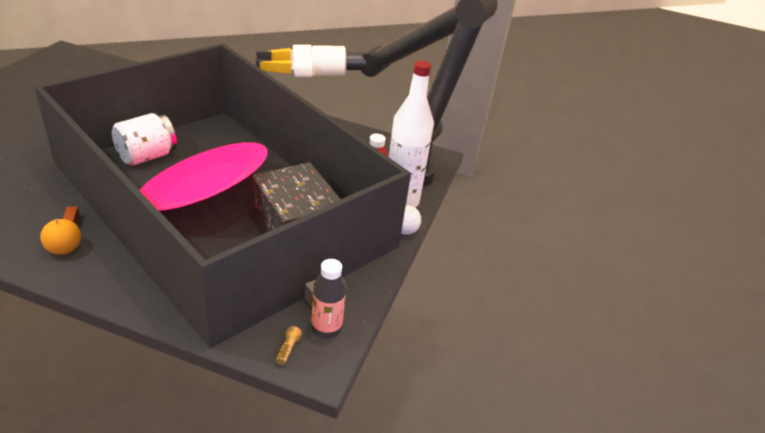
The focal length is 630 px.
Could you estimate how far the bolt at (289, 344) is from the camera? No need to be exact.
96 centimeters
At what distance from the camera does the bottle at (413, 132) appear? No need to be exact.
117 centimeters
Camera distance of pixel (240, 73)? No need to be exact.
138 centimeters
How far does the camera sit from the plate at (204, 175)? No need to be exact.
124 centimeters
